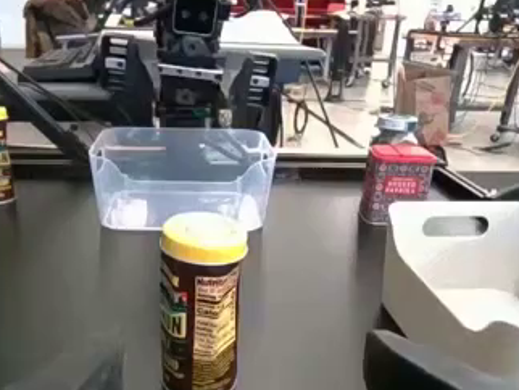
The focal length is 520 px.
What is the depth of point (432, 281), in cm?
46.4
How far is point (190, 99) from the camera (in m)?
0.561
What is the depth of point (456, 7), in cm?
375.6
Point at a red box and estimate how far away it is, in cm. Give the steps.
Pixel: (397, 181)
Opposite edges: (364, 177), (428, 191)
Span in pixels = √((428 − 364)² + (191 − 177)²) = 66 px
Actual span ≈ 7.4 cm
Distance = focal length × actual span / span in pixels = 520 × 7.4 / 66 = 58.3 cm
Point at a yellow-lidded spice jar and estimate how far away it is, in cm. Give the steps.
Pixel: (203, 242)
Opposite edges: (161, 306), (237, 308)
Span in pixels = √((237 − 161)² + (308 − 306)²) = 76 px
Actual span ≈ 4.5 cm
Distance = focal length × actual span / span in pixels = 520 × 4.5 / 76 = 30.8 cm
